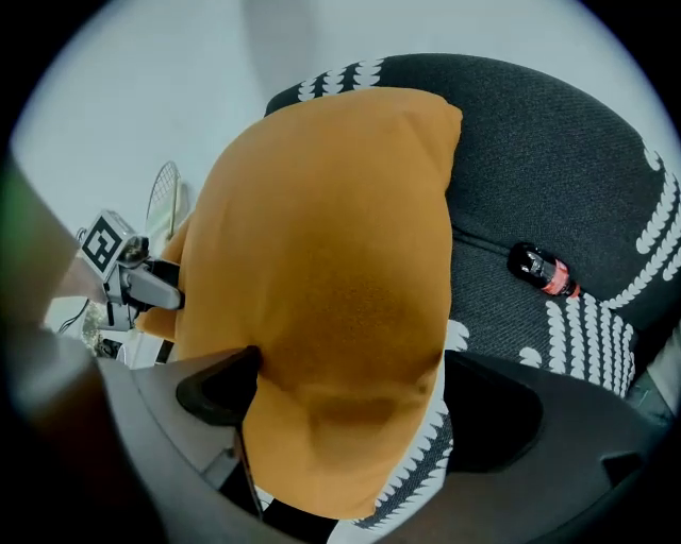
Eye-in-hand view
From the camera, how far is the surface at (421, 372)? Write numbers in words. nine centimetres
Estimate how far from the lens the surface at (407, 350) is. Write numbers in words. nine centimetres
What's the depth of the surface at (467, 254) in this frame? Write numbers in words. twenty-five centimetres
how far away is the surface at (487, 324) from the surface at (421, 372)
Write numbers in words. eighteen centimetres
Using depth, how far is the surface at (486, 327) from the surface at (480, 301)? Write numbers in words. four centimetres
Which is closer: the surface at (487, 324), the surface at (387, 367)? the surface at (387, 367)
